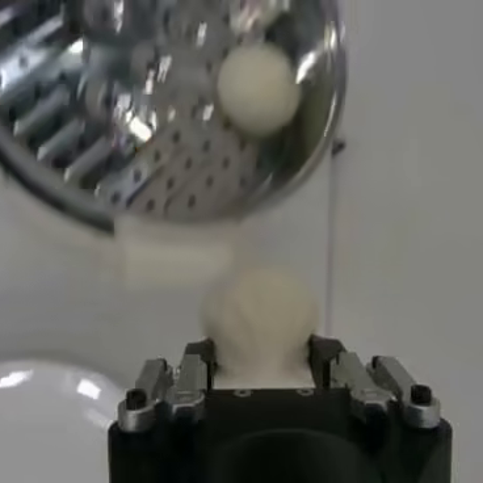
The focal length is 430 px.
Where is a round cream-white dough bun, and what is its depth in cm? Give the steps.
Pixel: (259, 91)
Edges: (242, 46), (273, 133)
Apparent span = √((273 − 242)² + (133 − 46)²) = 92 px
Physical span ≈ 7.8 cm
Depth = focal length × physical span / apparent span = 430 × 7.8 / 92 = 36.5 cm
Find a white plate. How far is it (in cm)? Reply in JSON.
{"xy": [8, 423], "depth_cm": 40.4}
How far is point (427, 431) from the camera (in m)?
0.145
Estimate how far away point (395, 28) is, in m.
0.711
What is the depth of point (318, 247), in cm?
59.6
